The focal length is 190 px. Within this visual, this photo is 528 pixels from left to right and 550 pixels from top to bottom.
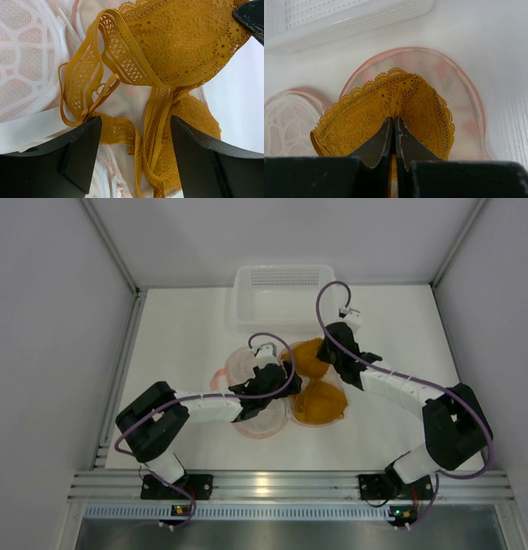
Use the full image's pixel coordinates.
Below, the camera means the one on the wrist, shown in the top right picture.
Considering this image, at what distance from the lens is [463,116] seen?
0.236 m

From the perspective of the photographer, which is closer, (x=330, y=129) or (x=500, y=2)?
(x=330, y=129)

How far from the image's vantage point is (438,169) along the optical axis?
33 mm

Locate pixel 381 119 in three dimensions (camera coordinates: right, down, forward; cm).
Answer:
(-1.1, 1.7, 15.7)

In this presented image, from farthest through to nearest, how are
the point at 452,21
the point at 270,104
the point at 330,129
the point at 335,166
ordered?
1. the point at 270,104
2. the point at 452,21
3. the point at 330,129
4. the point at 335,166

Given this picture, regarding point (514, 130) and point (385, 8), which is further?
point (514, 130)

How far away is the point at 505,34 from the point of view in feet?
0.741

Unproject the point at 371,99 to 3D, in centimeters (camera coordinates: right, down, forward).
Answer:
(-2.0, 0.0, 16.0)

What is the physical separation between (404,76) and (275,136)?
29.0 cm

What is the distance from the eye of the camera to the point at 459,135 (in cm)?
23.7

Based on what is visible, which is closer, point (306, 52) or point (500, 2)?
point (500, 2)

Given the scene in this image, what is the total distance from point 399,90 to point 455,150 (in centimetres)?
12.8

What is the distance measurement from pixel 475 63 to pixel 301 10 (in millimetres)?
311

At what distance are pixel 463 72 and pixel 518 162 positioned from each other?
0.394ft

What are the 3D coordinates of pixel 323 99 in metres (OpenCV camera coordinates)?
(-0.114, 0.001, 0.303)

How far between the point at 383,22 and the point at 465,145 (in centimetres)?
19.3

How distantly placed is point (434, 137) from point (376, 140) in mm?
78

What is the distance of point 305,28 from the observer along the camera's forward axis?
19.9 centimetres

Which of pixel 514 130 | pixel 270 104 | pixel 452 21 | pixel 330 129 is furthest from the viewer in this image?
pixel 270 104

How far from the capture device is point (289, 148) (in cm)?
32.8

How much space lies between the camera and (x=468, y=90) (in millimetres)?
235

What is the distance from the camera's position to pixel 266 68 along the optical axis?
0.366 metres

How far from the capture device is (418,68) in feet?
0.853
